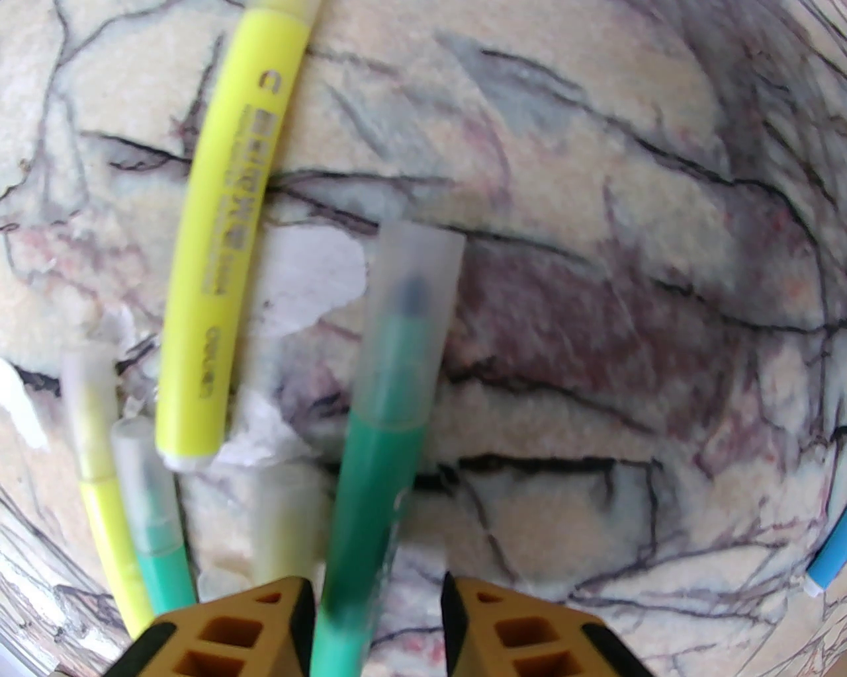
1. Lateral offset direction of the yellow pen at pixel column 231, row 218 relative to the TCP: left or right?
left
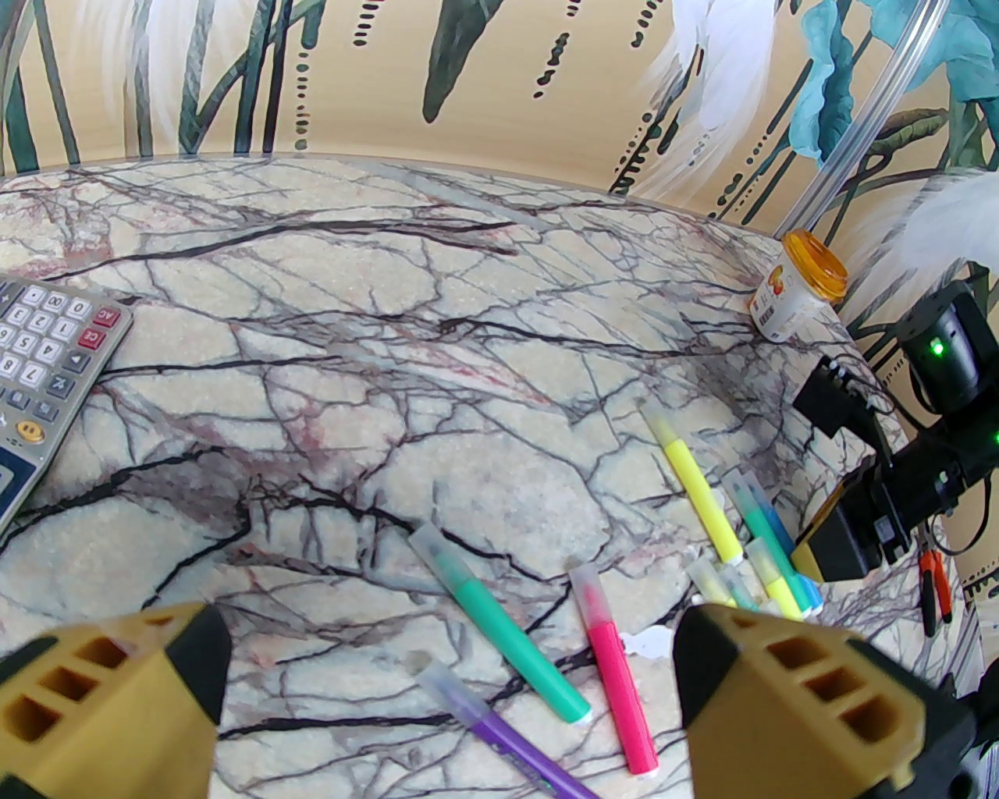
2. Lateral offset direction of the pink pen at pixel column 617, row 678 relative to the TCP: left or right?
right
